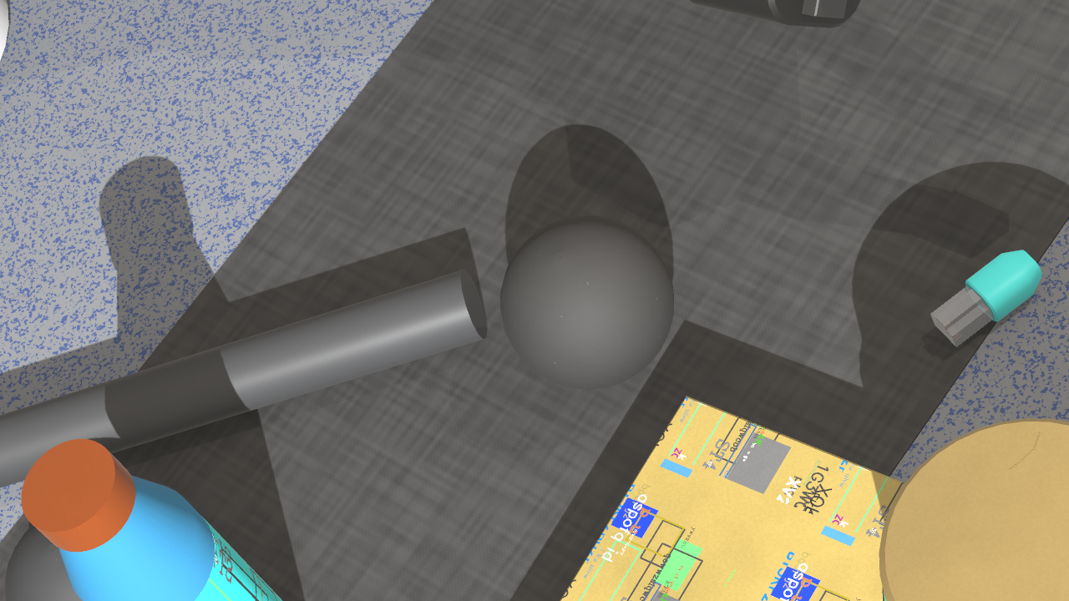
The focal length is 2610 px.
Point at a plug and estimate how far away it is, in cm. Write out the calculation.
Pixel: (988, 295)
Edges: (941, 332), (1034, 261)
Apparent span = sqrt((1034 - 941)^2 + (332 - 261)^2) = 117 px
Real span: about 3.7 cm
Depth = focal length * real span / apparent span = 2610 * 3.7 / 117 = 82.5 cm
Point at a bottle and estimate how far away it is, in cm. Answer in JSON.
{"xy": [130, 532], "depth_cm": 75.5}
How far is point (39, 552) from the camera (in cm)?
83.6
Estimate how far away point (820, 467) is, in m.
0.780
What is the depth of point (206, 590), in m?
0.781
